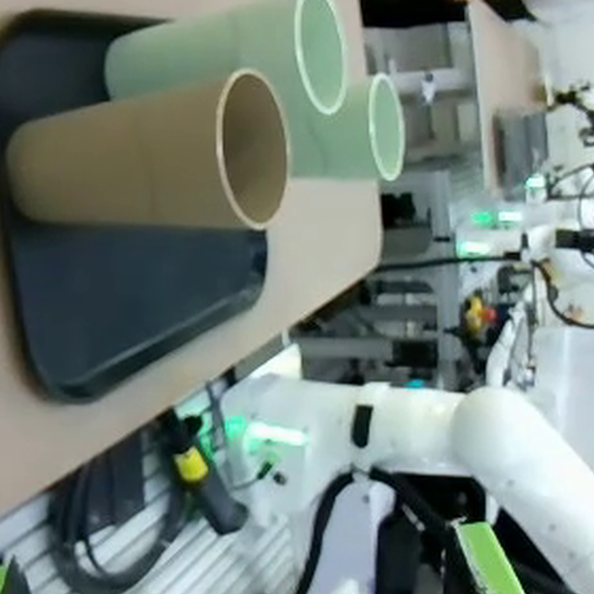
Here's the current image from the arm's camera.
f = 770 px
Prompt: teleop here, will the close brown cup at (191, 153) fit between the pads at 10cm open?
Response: Yes.

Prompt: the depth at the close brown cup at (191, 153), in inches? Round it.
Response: 15in.

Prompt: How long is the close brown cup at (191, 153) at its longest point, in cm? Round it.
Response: 17cm.

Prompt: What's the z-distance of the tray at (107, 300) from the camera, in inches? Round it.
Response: 22in.

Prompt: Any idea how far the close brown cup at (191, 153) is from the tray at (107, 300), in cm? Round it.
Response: 20cm.

